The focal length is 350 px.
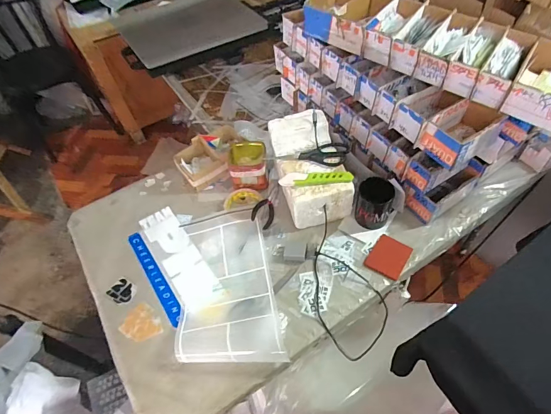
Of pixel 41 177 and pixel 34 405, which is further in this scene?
pixel 41 177

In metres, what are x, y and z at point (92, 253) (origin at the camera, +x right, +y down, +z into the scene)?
(-0.409, 0.104, 0.836)

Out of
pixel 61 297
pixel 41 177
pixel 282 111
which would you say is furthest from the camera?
pixel 41 177

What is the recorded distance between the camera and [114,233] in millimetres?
858

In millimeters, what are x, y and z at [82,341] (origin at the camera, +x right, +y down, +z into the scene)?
(-812, 573, 1582)

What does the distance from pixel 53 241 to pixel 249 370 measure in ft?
5.124

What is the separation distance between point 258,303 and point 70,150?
6.710 feet

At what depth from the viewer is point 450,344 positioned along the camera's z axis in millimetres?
531

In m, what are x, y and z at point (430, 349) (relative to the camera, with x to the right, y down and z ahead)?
(0.255, 0.234, 0.549)

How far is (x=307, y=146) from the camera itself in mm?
837

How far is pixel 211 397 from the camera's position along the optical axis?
624 millimetres

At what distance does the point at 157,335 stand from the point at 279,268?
0.270 meters

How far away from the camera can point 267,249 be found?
0.795 m

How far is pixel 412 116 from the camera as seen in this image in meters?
0.714

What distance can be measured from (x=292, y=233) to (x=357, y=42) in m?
0.466

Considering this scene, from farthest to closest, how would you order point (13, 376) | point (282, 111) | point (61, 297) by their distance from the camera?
1. point (61, 297)
2. point (282, 111)
3. point (13, 376)

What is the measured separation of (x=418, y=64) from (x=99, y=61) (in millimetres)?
1657

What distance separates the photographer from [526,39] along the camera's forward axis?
0.689m

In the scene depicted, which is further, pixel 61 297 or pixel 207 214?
pixel 61 297

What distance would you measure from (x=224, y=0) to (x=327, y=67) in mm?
712

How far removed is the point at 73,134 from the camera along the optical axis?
7.723 feet

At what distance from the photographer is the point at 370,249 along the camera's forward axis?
2.538 ft
